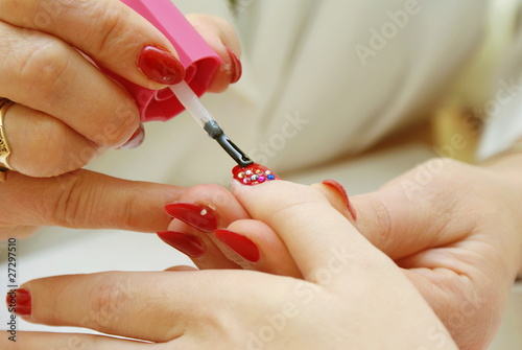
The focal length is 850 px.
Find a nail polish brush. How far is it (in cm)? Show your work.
Position in the image: (208, 122)
Edge pixels: (174, 85), (246, 165)
Span in the image = √((246 − 174)² + (165 − 85)²) = 108 px
True span ≈ 3.1 cm
Depth = focal length × true span / span in the image = 850 × 3.1 / 108 = 24.4 cm
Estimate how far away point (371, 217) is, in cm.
25.6
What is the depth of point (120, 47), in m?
0.23
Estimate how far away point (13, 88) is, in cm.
22.6
